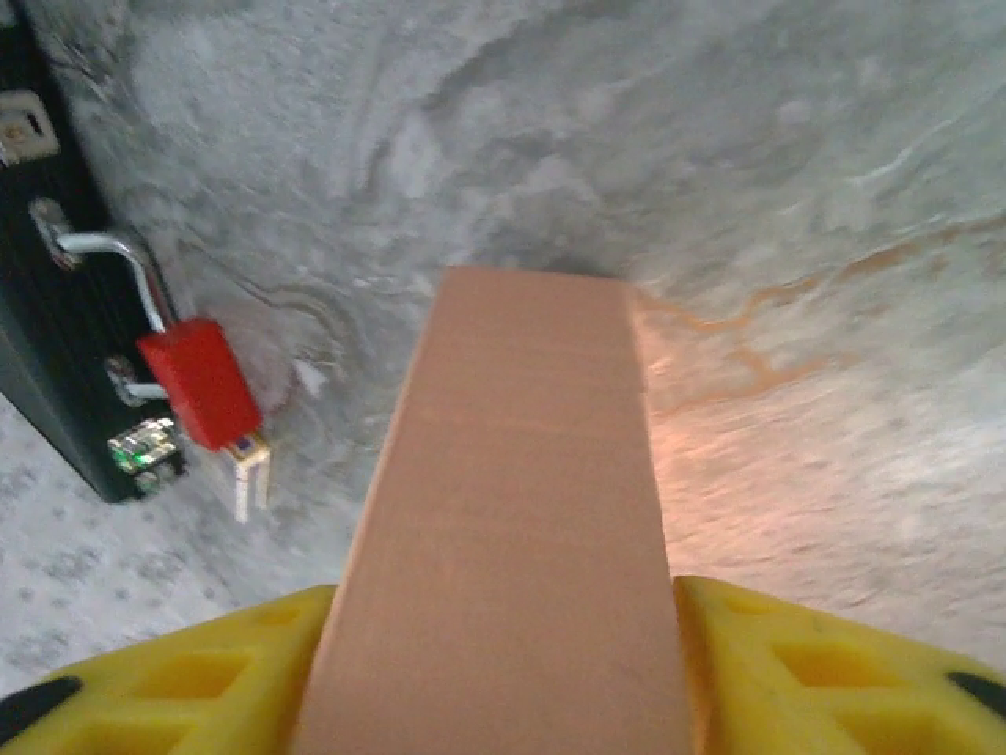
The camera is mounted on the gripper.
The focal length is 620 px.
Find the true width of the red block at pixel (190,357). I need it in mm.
Around 35 mm
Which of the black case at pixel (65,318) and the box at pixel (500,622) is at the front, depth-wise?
The box
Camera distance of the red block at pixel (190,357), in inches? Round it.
Around 11 in
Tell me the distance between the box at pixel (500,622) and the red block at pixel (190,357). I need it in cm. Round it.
Around 27 cm
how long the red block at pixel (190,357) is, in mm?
Around 64 mm
